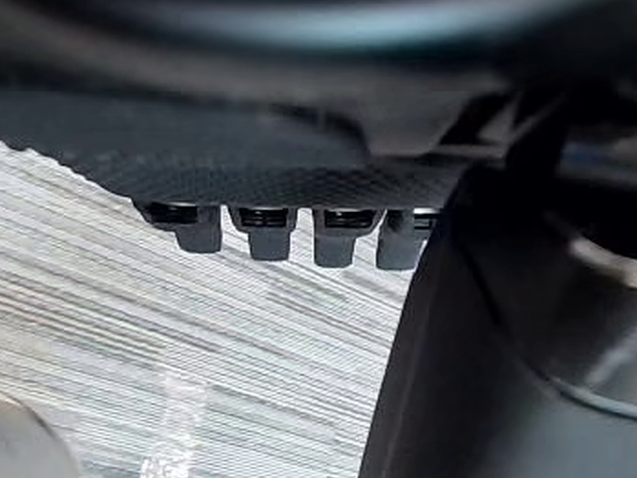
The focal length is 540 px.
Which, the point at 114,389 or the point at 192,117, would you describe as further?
the point at 114,389

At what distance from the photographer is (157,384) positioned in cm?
58.6

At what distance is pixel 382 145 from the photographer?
5.5cm

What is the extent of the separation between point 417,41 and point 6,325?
0.589m

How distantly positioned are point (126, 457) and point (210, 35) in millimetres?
598

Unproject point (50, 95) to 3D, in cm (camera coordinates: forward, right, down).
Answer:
(5.4, -2.5, -1.3)

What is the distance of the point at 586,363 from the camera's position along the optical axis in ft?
0.145

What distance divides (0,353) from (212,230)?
51.0cm

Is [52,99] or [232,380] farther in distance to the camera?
[232,380]

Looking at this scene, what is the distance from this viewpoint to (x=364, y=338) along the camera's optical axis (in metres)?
0.726

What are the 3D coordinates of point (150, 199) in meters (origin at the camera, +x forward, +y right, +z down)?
(0.090, -0.027, -0.006)

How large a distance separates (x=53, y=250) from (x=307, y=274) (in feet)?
0.971

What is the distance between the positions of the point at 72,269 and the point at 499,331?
59.2cm

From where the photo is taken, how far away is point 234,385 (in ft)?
2.061

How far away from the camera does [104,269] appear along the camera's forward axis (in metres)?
0.588

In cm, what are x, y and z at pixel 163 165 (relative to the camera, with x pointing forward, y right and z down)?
(6.6, -1.8, -0.8)

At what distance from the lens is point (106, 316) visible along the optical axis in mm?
578

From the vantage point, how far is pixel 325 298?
0.713 metres

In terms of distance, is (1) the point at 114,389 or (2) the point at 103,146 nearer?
(2) the point at 103,146

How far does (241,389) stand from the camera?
631 mm

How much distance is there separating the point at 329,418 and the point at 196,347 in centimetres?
19.7
